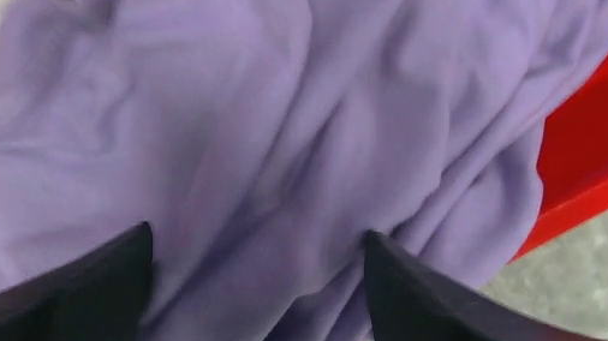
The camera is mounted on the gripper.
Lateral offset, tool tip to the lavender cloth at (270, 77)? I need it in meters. 0.004 m right.
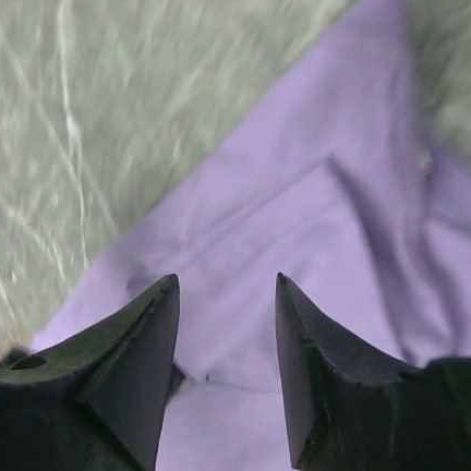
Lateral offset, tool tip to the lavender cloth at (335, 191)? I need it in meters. 0.050 m right.
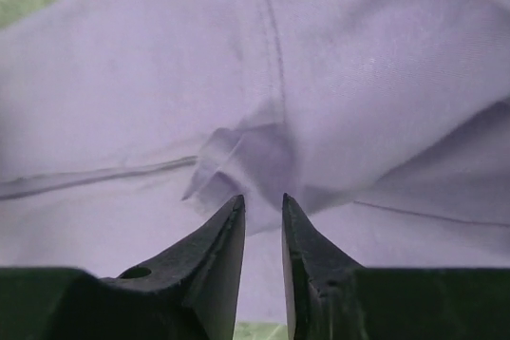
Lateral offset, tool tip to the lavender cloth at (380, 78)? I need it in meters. 0.050 m right.
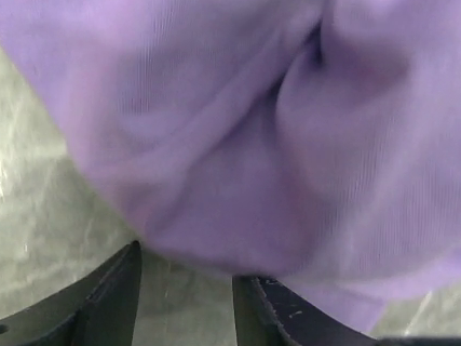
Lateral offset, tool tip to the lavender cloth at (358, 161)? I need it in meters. 0.042 m right.
